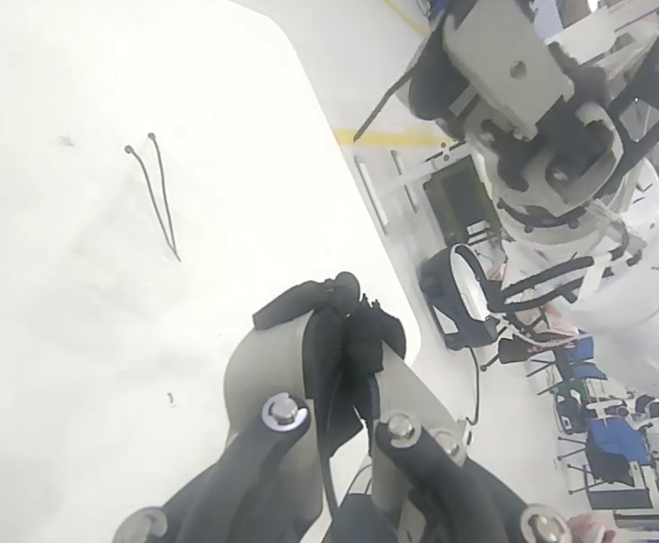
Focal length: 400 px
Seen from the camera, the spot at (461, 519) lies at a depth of 6.4 cm.
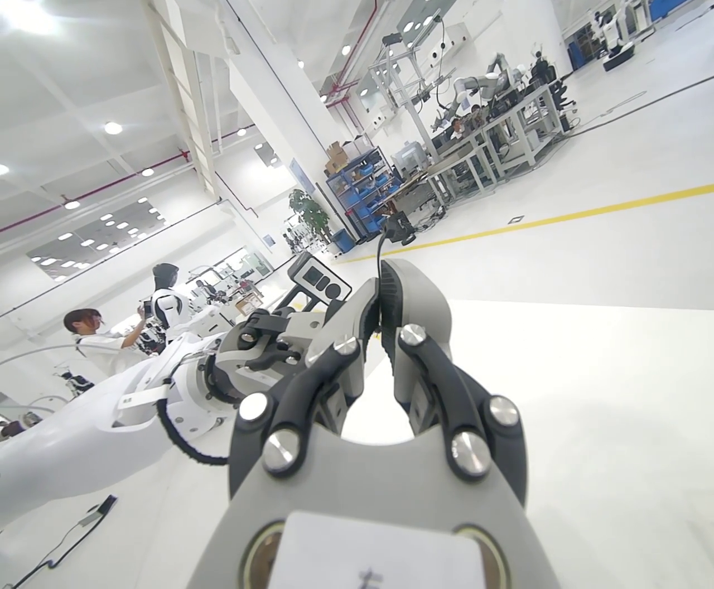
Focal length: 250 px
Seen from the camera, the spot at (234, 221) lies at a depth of 641.0 cm.
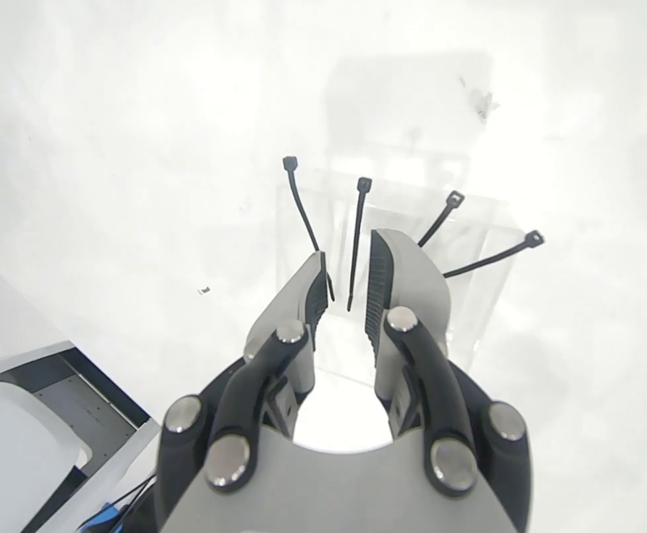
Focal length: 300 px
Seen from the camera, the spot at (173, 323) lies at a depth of 26.0 cm.
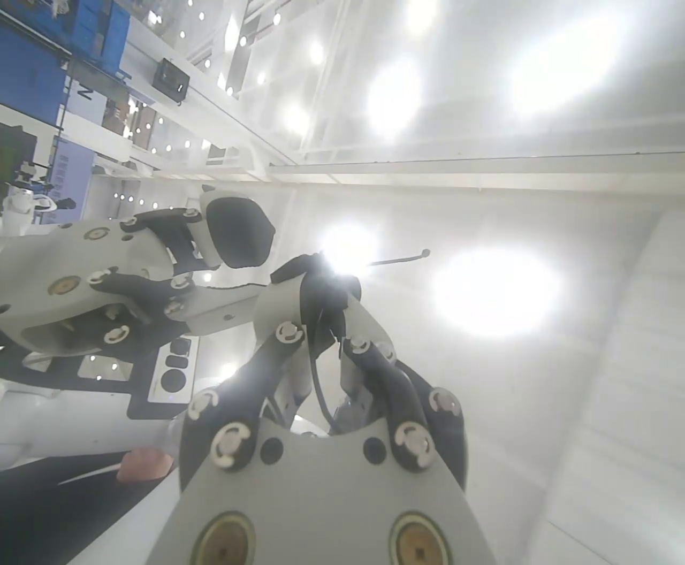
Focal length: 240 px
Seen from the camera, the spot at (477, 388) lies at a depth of 313.6 cm.
